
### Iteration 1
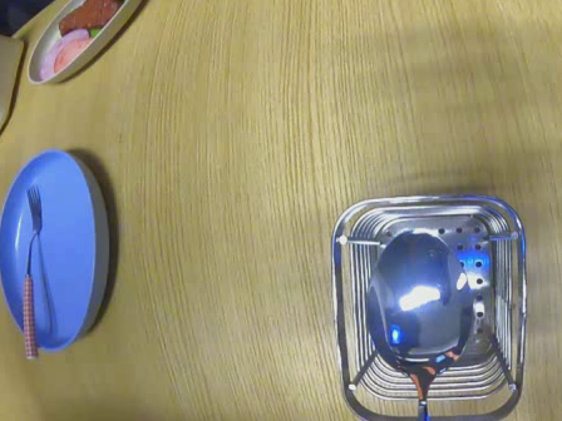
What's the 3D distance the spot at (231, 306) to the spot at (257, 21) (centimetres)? approx. 26.4 centimeters
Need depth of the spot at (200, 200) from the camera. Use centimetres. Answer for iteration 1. approx. 32.1 centimeters

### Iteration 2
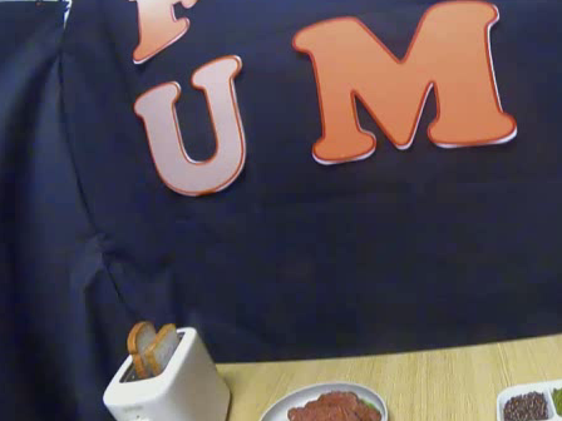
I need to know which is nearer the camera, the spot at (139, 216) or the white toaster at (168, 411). the white toaster at (168, 411)
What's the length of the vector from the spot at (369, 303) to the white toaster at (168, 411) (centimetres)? approx. 47.6 centimeters
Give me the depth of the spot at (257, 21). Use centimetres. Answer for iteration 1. approx. 32.0 centimeters
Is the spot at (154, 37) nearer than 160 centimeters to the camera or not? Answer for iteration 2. yes
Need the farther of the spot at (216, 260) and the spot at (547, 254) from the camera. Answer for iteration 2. the spot at (216, 260)
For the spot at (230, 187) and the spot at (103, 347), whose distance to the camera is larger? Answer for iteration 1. the spot at (103, 347)
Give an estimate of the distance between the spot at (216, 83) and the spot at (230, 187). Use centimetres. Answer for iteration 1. approx. 10.4 centimeters
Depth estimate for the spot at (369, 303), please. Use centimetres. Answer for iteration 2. approx. 79.9 centimeters
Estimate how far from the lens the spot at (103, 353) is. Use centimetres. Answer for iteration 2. approx. 97.9 centimeters
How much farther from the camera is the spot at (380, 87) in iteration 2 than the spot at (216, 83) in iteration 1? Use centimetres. 35.8 centimeters
